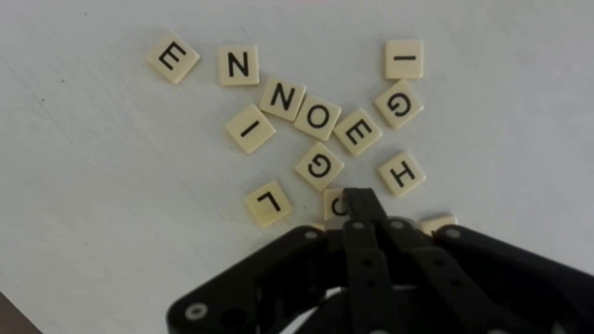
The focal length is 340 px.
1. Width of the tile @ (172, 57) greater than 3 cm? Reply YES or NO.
NO
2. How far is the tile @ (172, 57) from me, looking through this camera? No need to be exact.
16 cm
